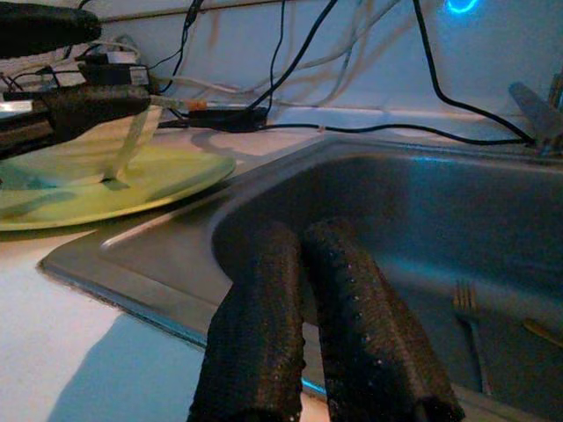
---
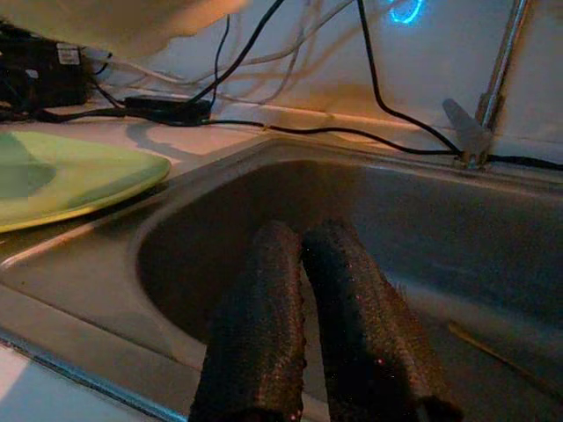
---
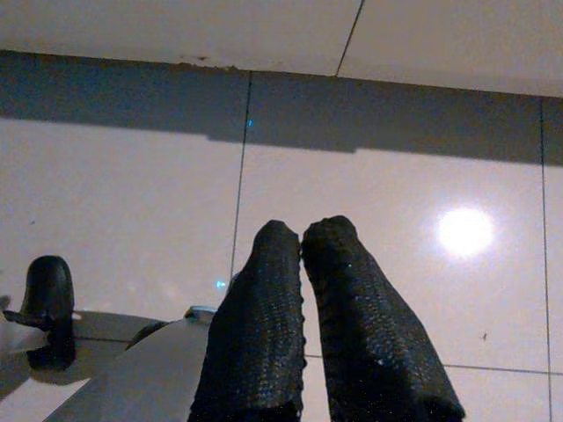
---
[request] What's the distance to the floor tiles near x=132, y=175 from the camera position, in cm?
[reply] 64.1
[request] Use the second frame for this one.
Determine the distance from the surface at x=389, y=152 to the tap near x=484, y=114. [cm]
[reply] 12.1
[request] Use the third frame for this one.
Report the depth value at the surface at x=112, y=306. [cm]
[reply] 59.8
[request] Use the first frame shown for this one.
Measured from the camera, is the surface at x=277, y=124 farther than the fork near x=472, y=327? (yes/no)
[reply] yes
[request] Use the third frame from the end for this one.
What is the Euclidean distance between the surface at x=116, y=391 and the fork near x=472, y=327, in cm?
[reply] 41.5
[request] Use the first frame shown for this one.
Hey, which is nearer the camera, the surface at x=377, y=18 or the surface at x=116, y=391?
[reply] surface at x=116, y=391
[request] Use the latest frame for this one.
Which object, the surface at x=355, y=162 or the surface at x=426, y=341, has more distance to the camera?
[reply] surface at x=355, y=162
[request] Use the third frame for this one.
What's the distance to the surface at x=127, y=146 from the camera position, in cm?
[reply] 64.9
